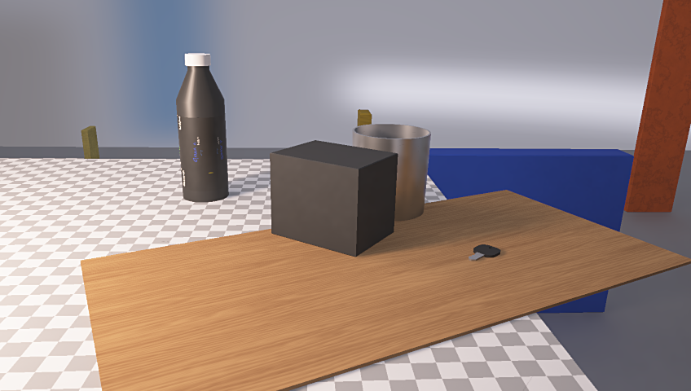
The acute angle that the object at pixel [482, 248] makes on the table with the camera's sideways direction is 45 deg.
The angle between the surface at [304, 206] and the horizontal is 90 deg.
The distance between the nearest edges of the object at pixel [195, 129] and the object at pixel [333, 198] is 132 mm.
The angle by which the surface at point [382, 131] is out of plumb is 1 deg.
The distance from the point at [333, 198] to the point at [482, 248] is 161 mm.
